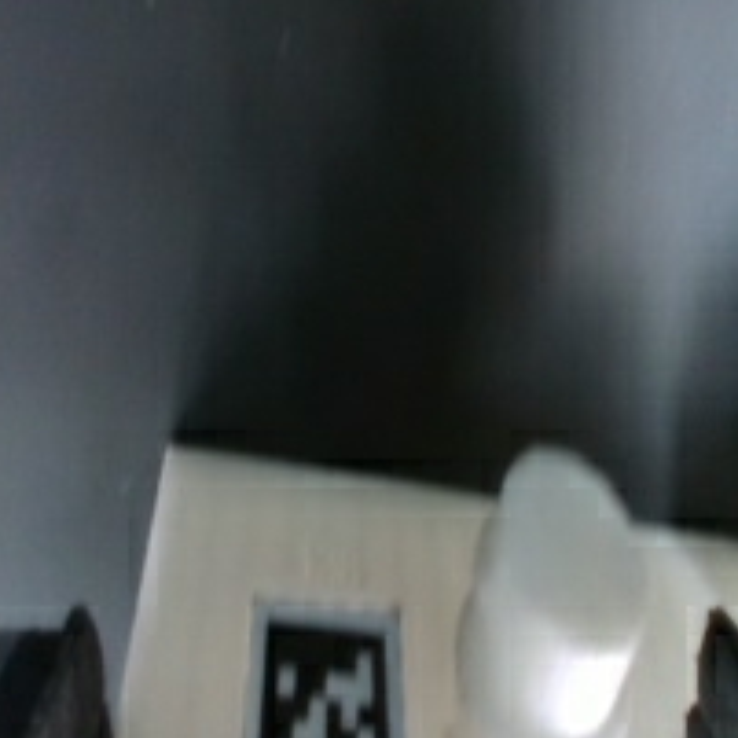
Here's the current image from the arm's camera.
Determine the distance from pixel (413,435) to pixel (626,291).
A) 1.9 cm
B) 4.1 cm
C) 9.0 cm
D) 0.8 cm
B
